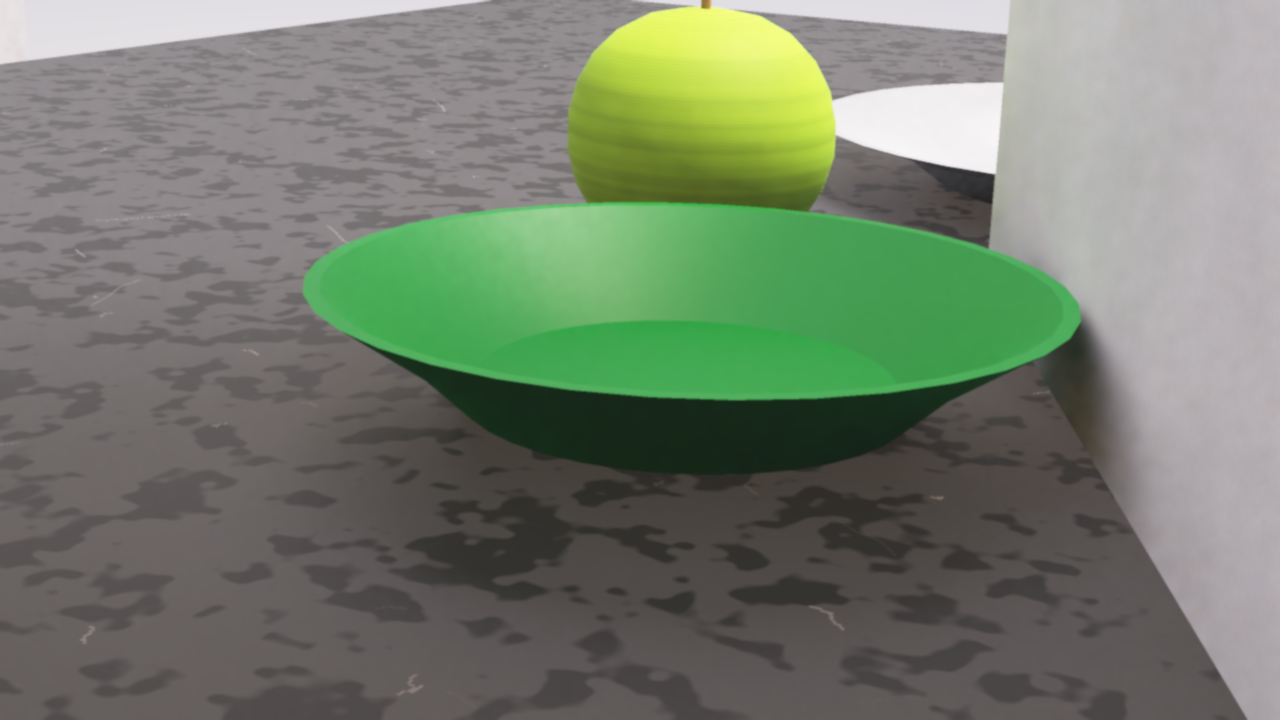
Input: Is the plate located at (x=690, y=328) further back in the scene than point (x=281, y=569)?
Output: Yes
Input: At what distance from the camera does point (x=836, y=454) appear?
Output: 32 cm
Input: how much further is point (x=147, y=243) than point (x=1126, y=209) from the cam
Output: 15 cm
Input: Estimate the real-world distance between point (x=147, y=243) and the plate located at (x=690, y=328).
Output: 15 cm
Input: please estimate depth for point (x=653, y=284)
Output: 40 cm
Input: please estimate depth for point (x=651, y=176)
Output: 43 cm
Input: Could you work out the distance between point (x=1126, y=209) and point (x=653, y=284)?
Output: 12 cm
